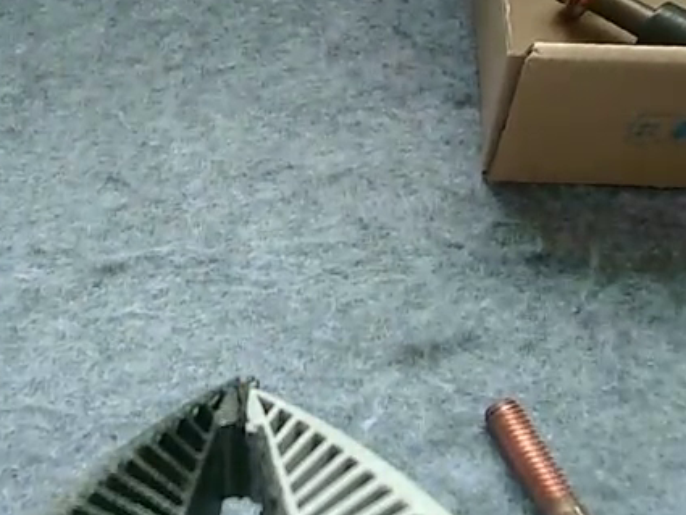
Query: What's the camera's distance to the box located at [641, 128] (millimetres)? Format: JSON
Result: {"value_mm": 202}
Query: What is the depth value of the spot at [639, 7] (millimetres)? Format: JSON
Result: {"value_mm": 246}
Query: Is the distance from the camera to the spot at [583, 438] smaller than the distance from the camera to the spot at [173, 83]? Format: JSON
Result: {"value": true}
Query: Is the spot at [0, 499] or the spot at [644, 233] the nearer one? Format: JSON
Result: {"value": "spot at [0, 499]"}
